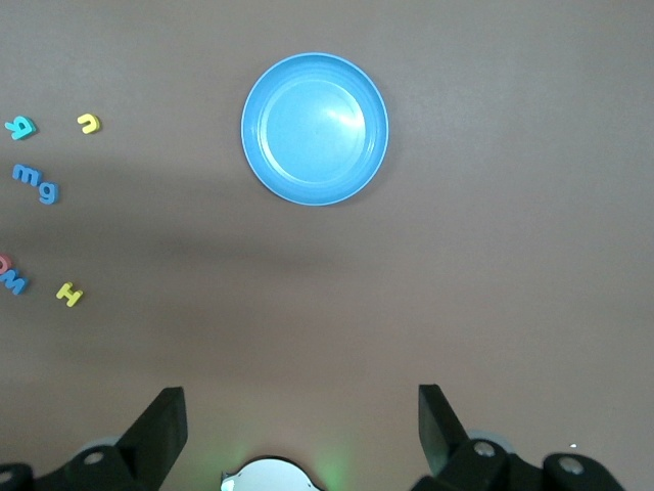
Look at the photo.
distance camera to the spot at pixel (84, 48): 0.54 metres
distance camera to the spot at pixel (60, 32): 0.53 metres
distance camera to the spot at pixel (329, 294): 0.61 metres
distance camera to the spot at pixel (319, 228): 0.58 metres
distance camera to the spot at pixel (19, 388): 0.69 metres
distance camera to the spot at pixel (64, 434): 0.71 metres
